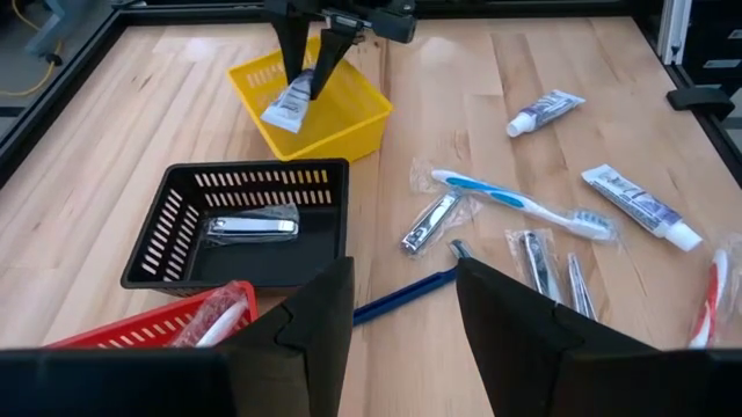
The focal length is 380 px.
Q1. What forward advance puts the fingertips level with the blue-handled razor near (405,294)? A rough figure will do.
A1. about 0.16 metres

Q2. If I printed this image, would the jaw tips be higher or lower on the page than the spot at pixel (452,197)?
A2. lower

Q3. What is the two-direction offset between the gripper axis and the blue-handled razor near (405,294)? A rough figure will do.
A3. right: 0.01 metres, down: 0.10 metres

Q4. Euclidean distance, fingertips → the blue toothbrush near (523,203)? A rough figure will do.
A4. about 0.25 metres

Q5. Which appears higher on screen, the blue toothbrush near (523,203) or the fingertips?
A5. the blue toothbrush near (523,203)

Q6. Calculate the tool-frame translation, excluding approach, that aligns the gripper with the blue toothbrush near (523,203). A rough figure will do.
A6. right: 0.12 metres, down: 0.05 metres

